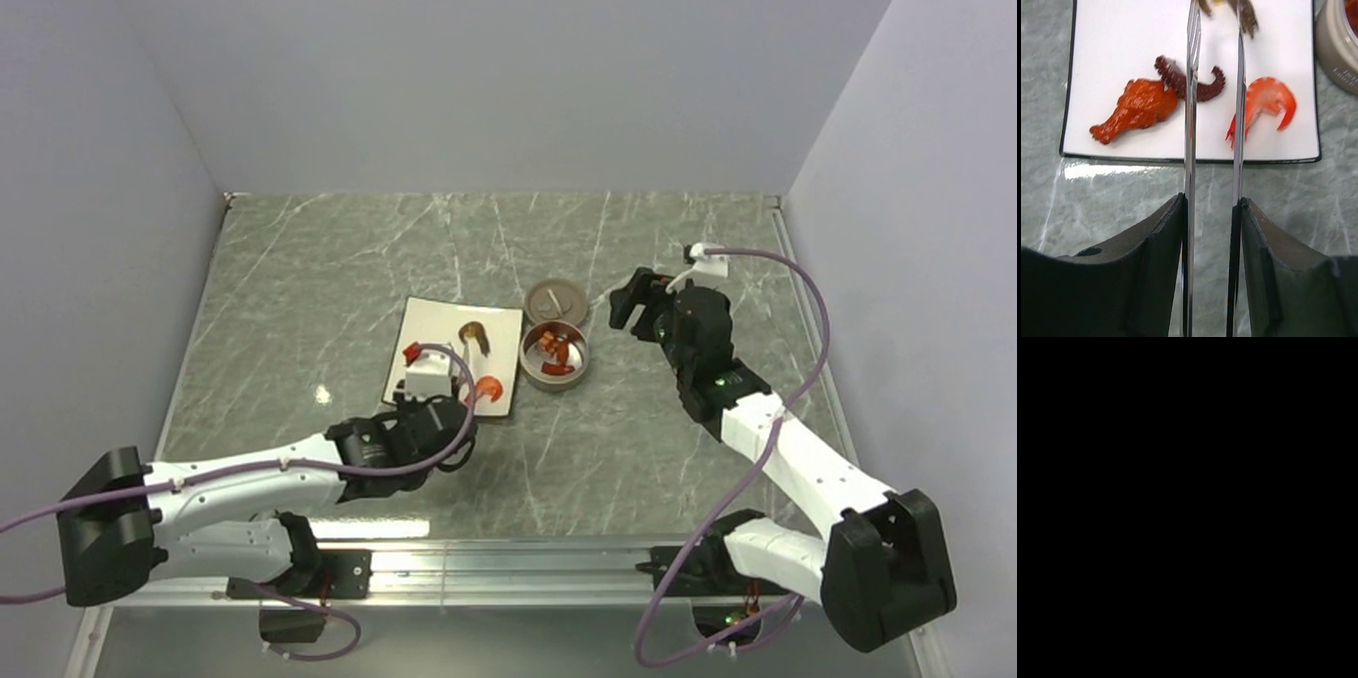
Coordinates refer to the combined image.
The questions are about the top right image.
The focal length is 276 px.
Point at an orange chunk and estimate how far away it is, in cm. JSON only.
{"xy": [1137, 107], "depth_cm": 21.2}
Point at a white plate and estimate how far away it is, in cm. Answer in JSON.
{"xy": [1106, 42], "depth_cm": 23.8}
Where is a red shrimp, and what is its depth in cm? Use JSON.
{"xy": [1263, 102], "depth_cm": 23.5}
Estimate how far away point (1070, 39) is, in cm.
25.0
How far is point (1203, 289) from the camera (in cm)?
23.7
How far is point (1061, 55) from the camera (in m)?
0.248
